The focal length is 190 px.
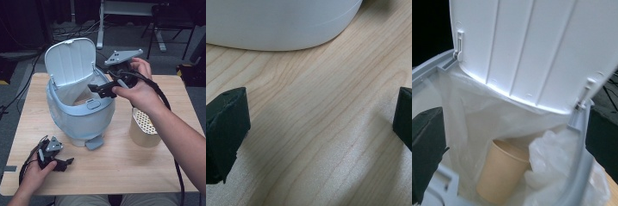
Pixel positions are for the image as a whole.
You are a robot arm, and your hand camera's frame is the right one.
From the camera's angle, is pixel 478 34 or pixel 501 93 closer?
pixel 478 34

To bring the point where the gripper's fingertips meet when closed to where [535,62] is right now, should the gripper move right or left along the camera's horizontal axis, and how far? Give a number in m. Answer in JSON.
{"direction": "right", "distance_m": 0.020}

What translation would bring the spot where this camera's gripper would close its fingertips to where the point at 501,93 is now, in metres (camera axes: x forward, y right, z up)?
(0.108, -0.016, 0.018)

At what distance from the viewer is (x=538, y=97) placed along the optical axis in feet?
0.68

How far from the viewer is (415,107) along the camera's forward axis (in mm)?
200

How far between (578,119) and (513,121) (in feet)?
0.30

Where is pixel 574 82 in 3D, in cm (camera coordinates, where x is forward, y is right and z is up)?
(18.3, 5.6, 1.9)

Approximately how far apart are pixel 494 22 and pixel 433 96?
11.2cm

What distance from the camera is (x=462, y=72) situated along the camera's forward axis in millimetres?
220

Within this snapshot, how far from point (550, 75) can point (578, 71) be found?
2.6 centimetres

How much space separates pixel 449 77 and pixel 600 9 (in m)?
0.16

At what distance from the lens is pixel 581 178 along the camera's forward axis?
0.457 feet

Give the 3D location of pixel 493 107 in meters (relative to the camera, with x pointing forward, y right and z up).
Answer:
(0.241, -0.029, -0.006)

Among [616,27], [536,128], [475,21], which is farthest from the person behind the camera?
[536,128]

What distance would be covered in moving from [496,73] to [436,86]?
73mm

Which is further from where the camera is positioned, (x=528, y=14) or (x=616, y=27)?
(x=528, y=14)

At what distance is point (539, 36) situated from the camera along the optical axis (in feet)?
0.57

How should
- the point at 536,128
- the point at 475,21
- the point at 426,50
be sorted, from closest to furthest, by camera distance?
the point at 475,21 → the point at 536,128 → the point at 426,50

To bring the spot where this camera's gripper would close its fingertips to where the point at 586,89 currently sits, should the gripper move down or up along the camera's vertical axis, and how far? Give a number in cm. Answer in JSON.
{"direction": "up", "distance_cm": 1.9}

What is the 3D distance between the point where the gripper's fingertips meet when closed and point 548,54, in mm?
91

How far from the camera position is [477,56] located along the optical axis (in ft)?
0.69

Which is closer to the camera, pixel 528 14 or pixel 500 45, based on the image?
pixel 528 14

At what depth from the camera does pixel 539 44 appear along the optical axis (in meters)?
0.18

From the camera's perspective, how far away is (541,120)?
221mm

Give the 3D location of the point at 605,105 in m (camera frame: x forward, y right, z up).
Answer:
(1.568, 0.728, -0.024)

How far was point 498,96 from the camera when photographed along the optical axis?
22.3cm

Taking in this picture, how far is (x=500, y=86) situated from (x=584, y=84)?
9.1 cm
